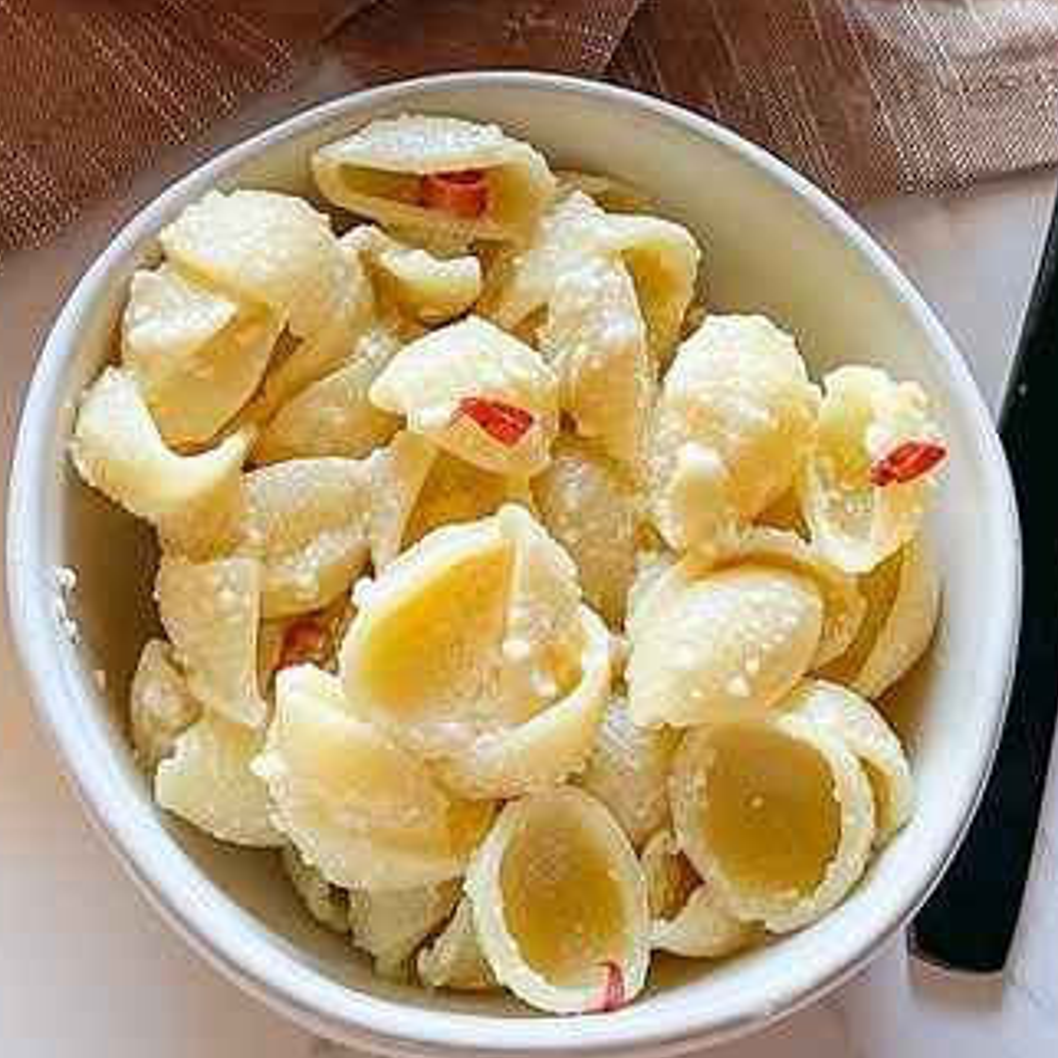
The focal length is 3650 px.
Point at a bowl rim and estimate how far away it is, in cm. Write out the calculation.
Position in the image: (215, 908)
Endpoints: (18, 435), (915, 898)
Size in the image = √((915 − 18)² + (898 − 435)²) = 1009 px
True size ≈ 11.5 cm
Depth = focal length × true size / size in the image = 3650 × 11.5 / 1009 = 41.6 cm
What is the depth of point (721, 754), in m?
0.42
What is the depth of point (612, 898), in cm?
41.8
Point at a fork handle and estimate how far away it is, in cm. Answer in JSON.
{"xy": [1049, 474], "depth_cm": 47.3}
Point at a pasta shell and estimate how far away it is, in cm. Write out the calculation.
Position in the image: (481, 655)
Endpoints: (422, 540), (547, 783)
Size in the image = √((547 − 422)² + (783 − 540)²) = 273 px
True size ≈ 3.1 cm
Depth = focal length × true size / size in the image = 3650 × 3.1 / 273 = 41.4 cm
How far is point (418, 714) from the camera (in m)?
0.41
